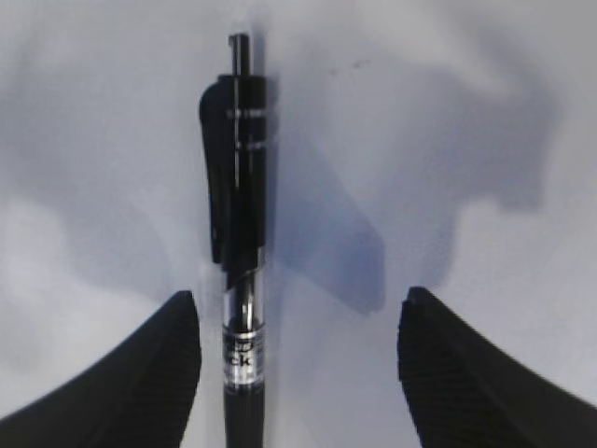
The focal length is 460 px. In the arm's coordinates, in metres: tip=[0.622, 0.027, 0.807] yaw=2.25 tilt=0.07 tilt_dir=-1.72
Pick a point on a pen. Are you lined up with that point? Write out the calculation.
Pen: at (241, 243)
Going straight down, the gripper lands at: (296, 285)
Gap right in the picture ~ -0.014 m
Gap up in the picture ~ 0.016 m
Picture right, in the arm's axes = (cos(yaw), sin(yaw)) = (cos(2.25), sin(2.25)) = (-0.628, 0.778)
Picture up, in the arm's axes = (-sin(yaw), cos(yaw)) = (-0.778, -0.628)
Move = gap right * picture right + gap up * picture up = -0.014 * (-0.628, 0.778) + 0.016 * (-0.778, -0.628) = (-0.004, -0.021) m
New position = tip + move = (0.622, 0.027) + (-0.004, -0.021) = (0.618, 0.006) m
Length of the move = sqrt((-0.004)**2 + (-0.021)**2) = 0.021 m
Lined up (within 0.02 m)? 0.021 >= 0.02, so no
